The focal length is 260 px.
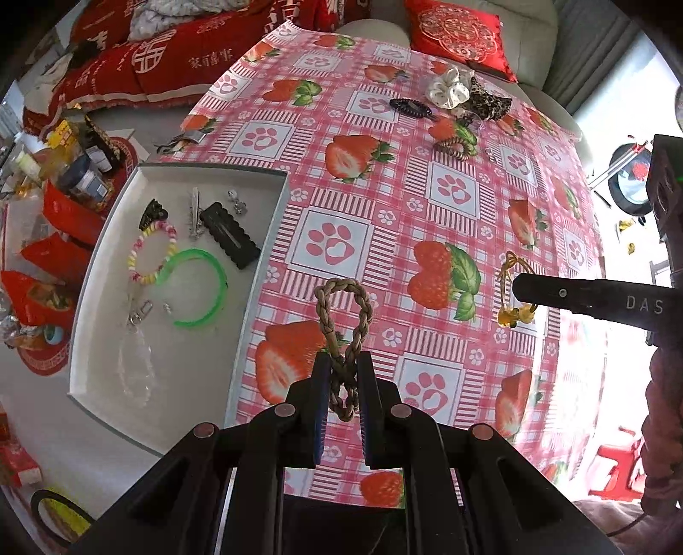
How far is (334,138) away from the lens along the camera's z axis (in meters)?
0.29

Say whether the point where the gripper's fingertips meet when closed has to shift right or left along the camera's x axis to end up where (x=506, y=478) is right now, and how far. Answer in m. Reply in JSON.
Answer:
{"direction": "right", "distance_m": 0.045}

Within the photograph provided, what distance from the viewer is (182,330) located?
0.707ft

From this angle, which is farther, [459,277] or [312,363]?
[459,277]

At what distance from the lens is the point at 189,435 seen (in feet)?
0.20

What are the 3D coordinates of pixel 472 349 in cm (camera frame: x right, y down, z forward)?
(13.4, 6.0, 24.8)

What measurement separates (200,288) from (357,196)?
19.0 cm

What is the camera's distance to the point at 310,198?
0.27 metres

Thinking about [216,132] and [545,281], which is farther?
[216,132]

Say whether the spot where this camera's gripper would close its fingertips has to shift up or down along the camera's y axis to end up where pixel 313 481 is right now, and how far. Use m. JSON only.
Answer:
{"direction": "down", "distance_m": 0.144}

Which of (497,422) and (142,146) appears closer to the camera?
(497,422)

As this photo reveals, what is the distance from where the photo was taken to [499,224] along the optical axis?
0.955 ft

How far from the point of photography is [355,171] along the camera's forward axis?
0.28 metres

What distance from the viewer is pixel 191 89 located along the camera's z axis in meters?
0.78

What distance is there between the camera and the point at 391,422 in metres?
0.07

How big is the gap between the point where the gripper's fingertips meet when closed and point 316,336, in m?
0.11

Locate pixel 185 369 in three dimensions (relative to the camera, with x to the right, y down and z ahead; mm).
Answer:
(-149, 74, 207)

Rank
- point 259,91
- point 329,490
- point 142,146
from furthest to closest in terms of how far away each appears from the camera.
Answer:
1. point 142,146
2. point 259,91
3. point 329,490

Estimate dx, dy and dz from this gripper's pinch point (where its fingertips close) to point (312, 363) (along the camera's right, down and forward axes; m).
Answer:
(-0.028, 0.030, 0.100)

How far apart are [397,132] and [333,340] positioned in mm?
312

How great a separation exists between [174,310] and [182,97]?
128.0 centimetres

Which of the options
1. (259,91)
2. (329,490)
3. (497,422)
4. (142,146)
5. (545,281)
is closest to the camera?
(545,281)

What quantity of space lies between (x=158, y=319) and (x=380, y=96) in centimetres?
42.6

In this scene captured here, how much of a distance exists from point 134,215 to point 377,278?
30.0 centimetres

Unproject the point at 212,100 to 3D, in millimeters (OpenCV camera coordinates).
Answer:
(-208, -301, 295)

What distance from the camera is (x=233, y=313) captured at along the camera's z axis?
0.23 meters

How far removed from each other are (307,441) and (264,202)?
0.798 feet
